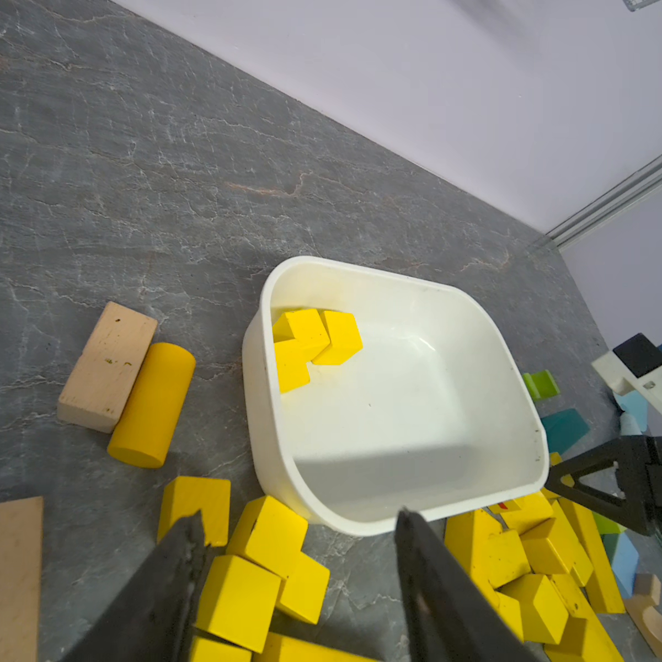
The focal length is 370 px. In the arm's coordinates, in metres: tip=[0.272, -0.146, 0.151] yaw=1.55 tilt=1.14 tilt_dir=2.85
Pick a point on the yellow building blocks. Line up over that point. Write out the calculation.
Yellow building blocks: at (238, 602)
Going straight down, the gripper lands at: (158, 567)
Error right in the image ~ 0.033 m
Error up in the image ~ -0.014 m
Image right, in the arm's axes = (cos(yaw), sin(yaw)) = (cos(1.55), sin(1.55)) = (0.021, 1.000)
Image up, in the arm's axes = (-sin(yaw), cos(yaw)) = (-1.000, 0.021)
Move = error right * image right + error up * image up = 0.033 * (0.021, 1.000) + (-0.014) * (-1.000, 0.021) = (0.015, 0.033) m
Target = tip + move = (0.272, -0.146) + (0.015, 0.033) = (0.287, -0.113) m
Distance to move = sqrt(0.015**2 + 0.033**2) = 0.036 m
Lined up already (within 0.02 m)? 0.036 >= 0.02, so no
